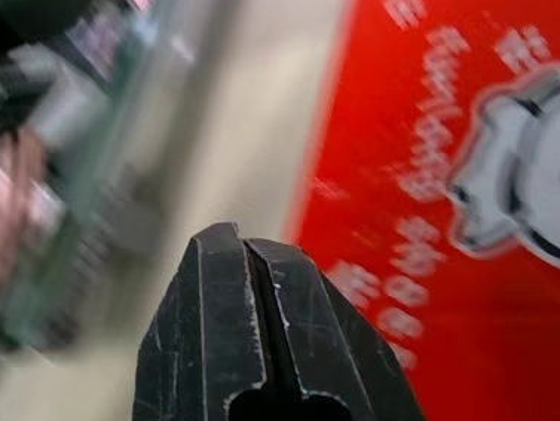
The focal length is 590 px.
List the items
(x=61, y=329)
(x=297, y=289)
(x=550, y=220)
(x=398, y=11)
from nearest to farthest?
(x=297, y=289), (x=550, y=220), (x=398, y=11), (x=61, y=329)

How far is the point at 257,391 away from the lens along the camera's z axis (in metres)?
0.06

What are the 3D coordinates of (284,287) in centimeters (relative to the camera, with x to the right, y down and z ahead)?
(0.0, 1.0, 7.6)

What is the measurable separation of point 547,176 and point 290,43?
0.29 meters

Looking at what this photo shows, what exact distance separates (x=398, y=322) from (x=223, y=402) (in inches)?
4.21

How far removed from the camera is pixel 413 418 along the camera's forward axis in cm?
6.7

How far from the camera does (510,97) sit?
17.0 cm

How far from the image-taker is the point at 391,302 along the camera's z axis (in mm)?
166

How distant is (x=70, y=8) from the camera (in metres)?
0.23

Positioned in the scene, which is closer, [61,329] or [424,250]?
[424,250]

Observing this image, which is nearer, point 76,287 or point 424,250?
point 424,250

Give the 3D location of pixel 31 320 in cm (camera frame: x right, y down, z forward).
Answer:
(-17.1, 7.6, 38.3)

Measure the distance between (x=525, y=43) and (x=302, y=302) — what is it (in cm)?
13.3

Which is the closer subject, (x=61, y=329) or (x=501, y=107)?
(x=501, y=107)

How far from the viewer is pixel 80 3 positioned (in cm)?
22.8

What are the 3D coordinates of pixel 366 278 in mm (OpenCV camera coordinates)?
(24, 20, 175)

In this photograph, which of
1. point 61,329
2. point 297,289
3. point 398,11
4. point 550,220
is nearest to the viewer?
point 297,289

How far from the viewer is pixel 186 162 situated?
1.438ft

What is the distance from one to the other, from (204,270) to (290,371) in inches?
0.73

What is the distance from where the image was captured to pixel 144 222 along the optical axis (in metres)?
0.44

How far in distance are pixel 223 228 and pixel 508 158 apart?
0.10 m

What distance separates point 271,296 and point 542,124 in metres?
0.11

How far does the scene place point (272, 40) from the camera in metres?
0.44
